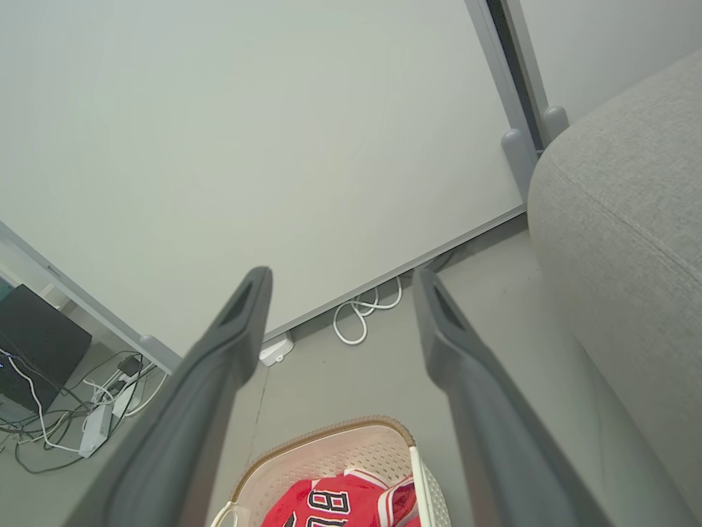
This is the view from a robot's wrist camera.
* **depth at pixel (512, 208):** 75.4 cm
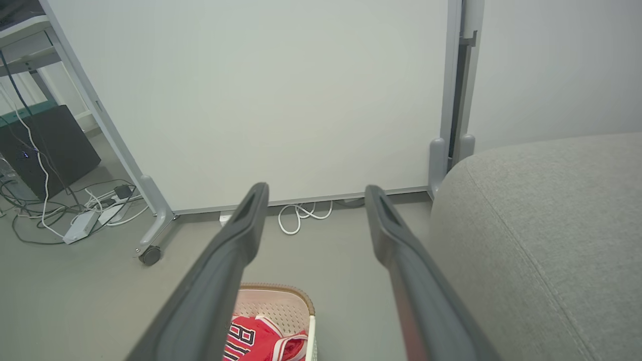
* **depth at pixel (404, 127):** 68.1 cm
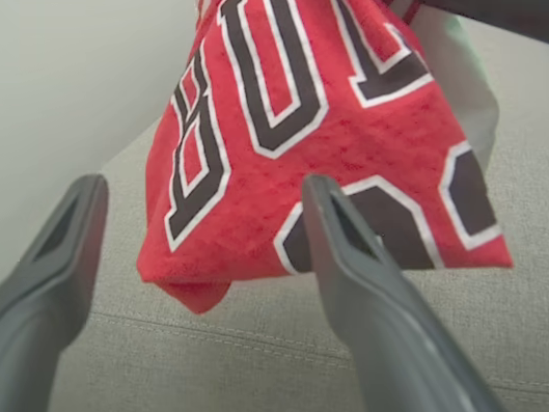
* **depth at pixel (6, 155):** 74.4 cm
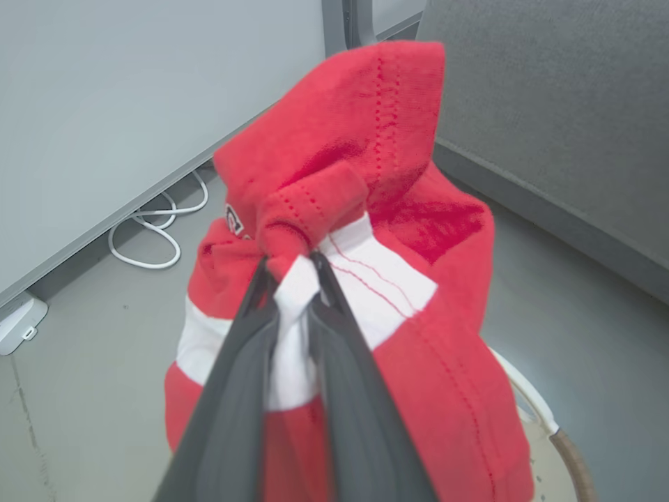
* **depth at pixel (614, 83):** 29.4 cm
